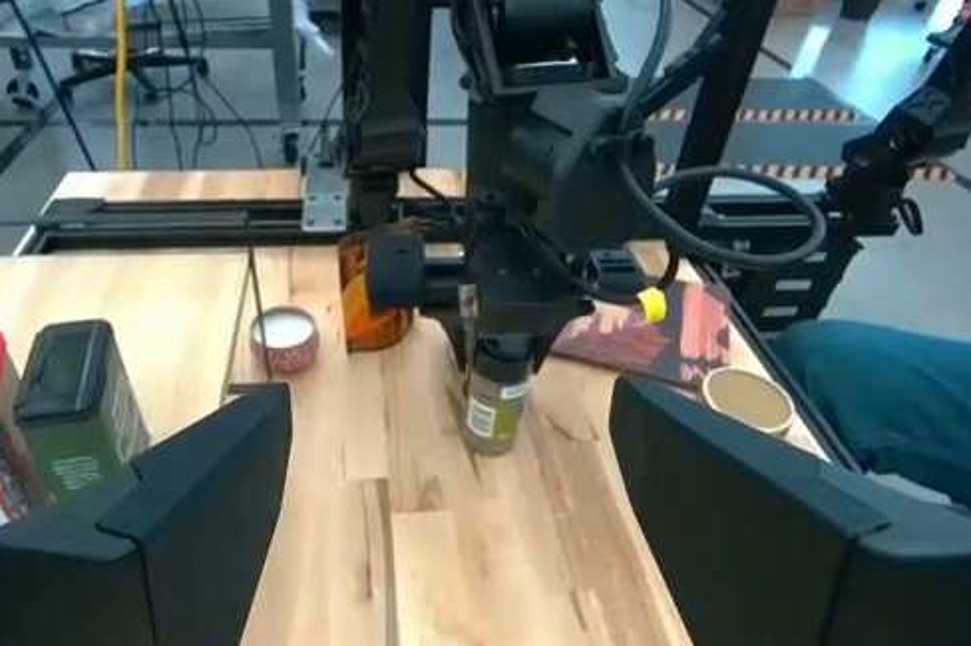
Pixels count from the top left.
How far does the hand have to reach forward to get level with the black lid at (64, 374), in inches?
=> About 5.5 in.
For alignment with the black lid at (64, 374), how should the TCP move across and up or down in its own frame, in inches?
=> Left 5.9 in / down 2.5 in.
